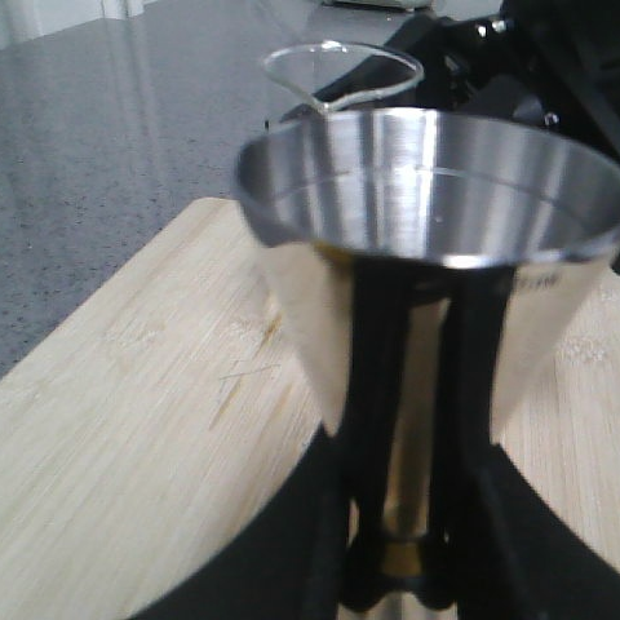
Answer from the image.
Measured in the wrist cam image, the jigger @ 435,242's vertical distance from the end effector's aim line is 43 millimetres up.
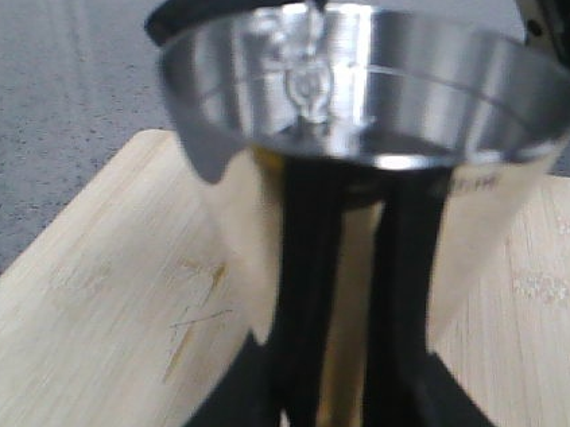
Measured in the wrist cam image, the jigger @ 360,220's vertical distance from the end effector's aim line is 44 millimetres up.
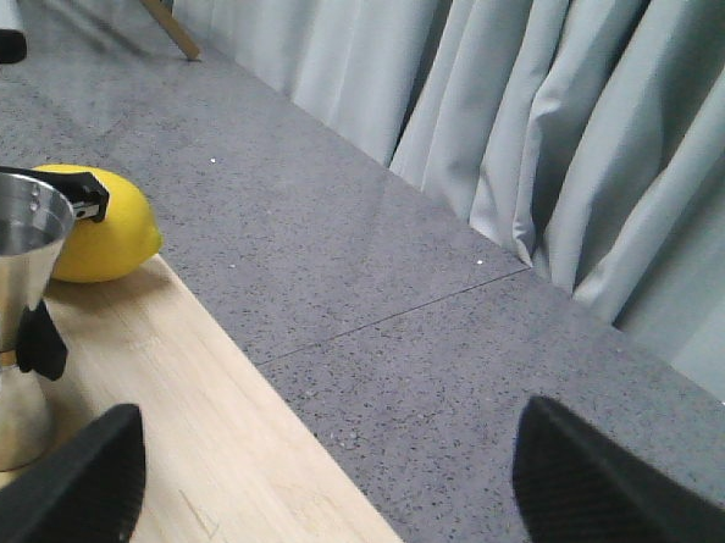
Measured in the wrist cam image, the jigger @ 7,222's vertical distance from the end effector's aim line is 17 millimetres up.
